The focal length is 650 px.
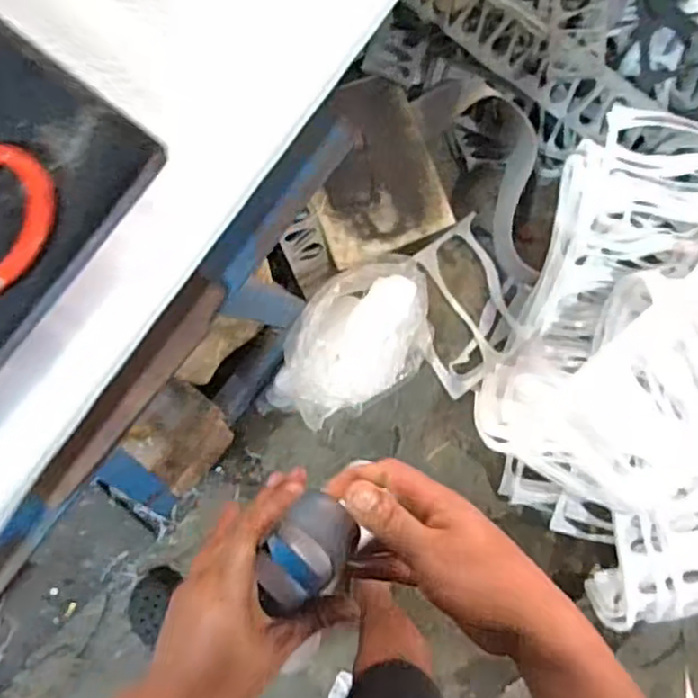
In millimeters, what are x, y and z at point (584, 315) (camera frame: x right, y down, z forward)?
(435, -62, 1210)

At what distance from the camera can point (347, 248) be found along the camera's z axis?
1209 millimetres

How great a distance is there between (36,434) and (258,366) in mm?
764

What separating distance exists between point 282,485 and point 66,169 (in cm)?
24.1

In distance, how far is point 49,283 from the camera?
0.34 meters

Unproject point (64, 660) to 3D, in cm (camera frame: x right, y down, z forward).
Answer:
(-50.5, 55.3, 116.1)

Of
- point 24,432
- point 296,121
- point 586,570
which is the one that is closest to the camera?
point 24,432

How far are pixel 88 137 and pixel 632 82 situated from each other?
3.573 ft

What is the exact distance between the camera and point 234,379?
1.15m

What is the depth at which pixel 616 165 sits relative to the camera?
1114 mm

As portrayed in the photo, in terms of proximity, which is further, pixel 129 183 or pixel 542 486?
pixel 542 486

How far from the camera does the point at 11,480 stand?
0.39 metres

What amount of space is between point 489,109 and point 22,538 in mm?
1069

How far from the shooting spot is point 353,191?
1.19 m

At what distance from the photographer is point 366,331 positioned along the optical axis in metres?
1.09

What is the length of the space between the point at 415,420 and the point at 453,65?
2.216 ft

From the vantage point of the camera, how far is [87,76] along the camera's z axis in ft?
1.32

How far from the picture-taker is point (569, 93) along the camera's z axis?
1172 mm

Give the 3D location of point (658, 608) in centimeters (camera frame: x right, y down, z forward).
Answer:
(54.4, 45.6, 114.9)

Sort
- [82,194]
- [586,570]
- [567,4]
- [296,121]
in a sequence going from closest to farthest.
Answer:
[82,194], [296,121], [567,4], [586,570]

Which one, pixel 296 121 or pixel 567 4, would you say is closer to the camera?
pixel 296 121

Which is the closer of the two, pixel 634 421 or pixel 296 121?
pixel 296 121

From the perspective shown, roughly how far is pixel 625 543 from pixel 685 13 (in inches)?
35.86
